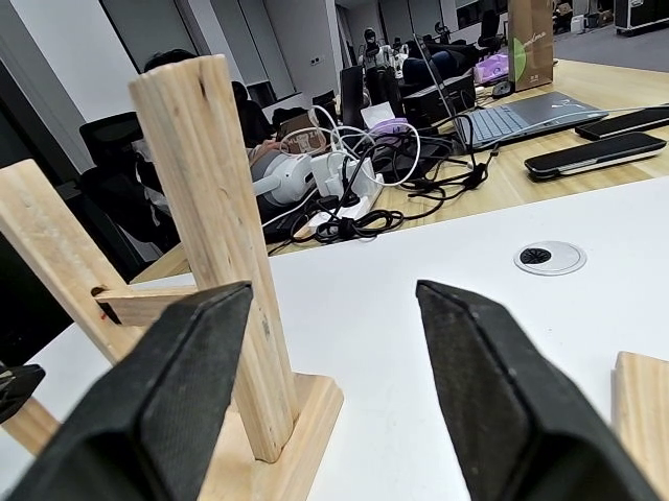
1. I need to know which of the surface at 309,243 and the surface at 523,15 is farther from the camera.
the surface at 523,15
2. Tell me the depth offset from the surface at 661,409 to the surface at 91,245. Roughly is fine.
7 cm
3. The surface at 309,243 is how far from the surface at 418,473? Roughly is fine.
41 cm
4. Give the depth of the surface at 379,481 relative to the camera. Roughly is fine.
20 cm
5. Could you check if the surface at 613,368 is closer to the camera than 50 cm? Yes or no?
yes
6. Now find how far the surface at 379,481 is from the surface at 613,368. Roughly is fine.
17 cm
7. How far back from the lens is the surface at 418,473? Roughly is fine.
19 cm
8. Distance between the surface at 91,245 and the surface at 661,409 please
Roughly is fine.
36 cm
